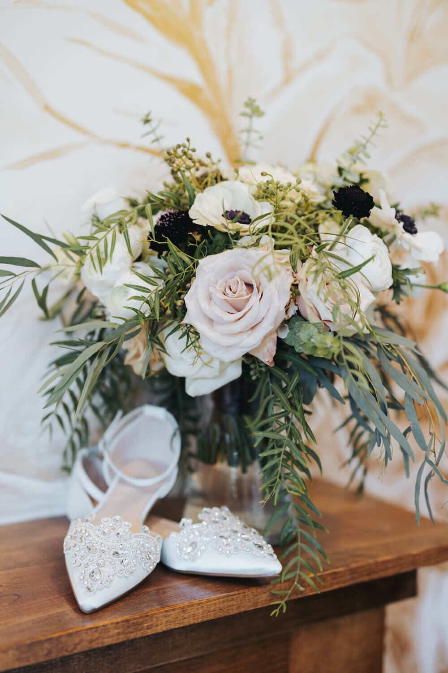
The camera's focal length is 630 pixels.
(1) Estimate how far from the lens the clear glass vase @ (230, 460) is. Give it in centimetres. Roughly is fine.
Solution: 62 cm
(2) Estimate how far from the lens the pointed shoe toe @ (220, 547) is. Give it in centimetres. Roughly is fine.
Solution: 53 cm
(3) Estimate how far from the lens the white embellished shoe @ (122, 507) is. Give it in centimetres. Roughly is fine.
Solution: 58 cm
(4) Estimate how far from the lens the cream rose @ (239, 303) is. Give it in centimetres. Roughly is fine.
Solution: 49 cm
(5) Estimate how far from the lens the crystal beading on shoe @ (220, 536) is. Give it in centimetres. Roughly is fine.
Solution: 53 cm
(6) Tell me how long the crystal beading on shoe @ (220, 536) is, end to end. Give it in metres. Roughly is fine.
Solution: 0.09 m
